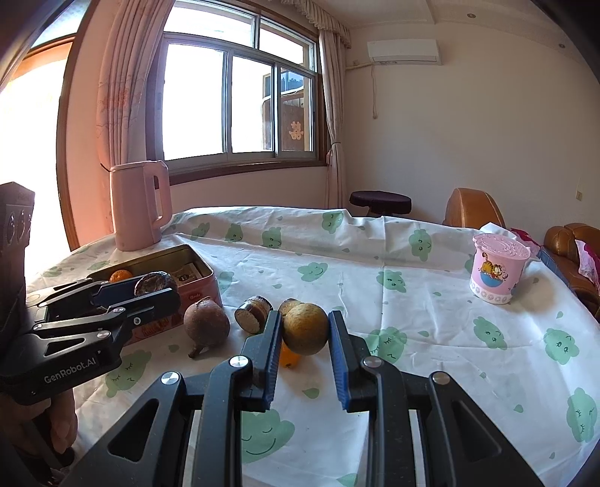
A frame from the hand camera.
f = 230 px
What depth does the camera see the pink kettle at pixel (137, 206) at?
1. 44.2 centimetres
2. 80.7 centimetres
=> 1.
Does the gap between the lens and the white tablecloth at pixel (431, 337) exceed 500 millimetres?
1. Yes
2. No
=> 2.
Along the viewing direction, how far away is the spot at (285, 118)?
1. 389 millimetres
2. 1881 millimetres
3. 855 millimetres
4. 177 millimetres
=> 2.
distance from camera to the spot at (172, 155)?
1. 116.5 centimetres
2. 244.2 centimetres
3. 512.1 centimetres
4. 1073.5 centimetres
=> 1.
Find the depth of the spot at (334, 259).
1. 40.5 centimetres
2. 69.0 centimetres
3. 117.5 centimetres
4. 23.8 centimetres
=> 1.
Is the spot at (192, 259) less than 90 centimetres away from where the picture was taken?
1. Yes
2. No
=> 1.
